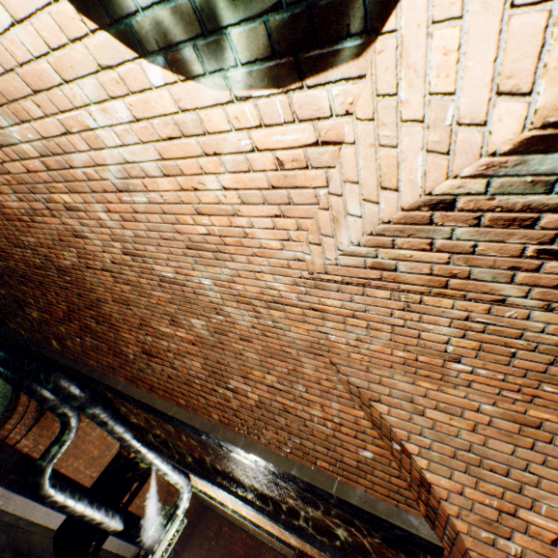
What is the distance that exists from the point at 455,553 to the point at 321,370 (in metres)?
1.86

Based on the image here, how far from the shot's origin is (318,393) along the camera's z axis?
9.23 feet

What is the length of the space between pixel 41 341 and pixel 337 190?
754cm

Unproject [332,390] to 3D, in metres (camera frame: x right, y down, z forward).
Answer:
(0.47, 0.98, 2.68)

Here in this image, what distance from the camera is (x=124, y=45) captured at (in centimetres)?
125

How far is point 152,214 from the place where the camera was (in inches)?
87.5

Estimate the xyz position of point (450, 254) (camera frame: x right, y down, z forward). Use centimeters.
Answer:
(73, -10, 130)

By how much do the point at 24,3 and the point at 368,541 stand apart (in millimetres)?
8140

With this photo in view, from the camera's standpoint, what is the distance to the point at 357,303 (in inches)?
74.8

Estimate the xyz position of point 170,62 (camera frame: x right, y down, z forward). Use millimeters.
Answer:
(-424, -849, 1228)

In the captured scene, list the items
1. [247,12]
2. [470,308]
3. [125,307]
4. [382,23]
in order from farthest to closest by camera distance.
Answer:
1. [125,307]
2. [470,308]
3. [247,12]
4. [382,23]

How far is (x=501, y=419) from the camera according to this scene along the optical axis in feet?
6.24

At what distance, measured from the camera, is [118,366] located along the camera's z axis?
5048 millimetres

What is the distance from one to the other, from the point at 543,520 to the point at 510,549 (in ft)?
1.08

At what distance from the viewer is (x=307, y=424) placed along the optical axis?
3146mm

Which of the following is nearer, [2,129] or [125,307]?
[2,129]

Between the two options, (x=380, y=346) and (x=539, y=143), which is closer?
(x=539, y=143)

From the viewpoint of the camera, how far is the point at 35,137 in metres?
2.06

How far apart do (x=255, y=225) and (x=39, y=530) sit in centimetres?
1713

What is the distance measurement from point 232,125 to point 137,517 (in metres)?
21.2

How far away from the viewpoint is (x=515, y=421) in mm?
1862

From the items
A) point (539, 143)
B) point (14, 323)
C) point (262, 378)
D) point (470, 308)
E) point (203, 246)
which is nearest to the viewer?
point (539, 143)

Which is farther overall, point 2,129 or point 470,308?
point 2,129
